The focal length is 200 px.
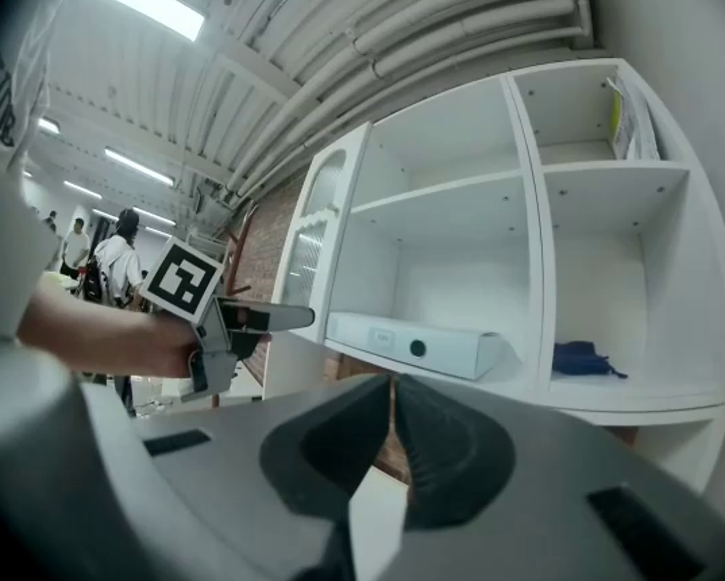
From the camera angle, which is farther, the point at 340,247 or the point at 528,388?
the point at 340,247

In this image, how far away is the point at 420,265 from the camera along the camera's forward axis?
0.586m

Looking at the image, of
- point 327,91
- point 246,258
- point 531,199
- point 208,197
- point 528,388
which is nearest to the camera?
point 528,388

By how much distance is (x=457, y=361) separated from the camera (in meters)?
0.239

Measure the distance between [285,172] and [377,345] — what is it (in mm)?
2214

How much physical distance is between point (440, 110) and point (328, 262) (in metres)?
0.498

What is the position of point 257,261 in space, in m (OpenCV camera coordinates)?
(-1.020, -0.266, 1.871)

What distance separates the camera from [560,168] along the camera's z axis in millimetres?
177

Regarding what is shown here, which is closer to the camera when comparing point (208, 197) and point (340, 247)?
point (340, 247)

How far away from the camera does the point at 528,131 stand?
0.691 feet

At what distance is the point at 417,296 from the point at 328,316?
10.51 inches

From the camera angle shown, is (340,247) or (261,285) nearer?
(340,247)

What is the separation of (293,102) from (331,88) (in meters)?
0.449

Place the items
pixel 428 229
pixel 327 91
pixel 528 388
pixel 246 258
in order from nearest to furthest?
pixel 528 388
pixel 428 229
pixel 327 91
pixel 246 258

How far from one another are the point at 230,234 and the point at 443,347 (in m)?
0.914

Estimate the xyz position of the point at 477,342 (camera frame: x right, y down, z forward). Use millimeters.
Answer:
(140, 67, 224)

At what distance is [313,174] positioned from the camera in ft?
2.161

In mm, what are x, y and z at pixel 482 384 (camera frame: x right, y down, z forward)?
(149, 123, 221)

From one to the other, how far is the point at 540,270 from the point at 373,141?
57.6 cm

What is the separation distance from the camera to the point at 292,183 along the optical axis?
1781 millimetres

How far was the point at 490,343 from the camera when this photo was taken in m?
0.268

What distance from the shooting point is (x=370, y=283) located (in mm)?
554

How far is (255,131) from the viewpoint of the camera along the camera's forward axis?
5.670 ft
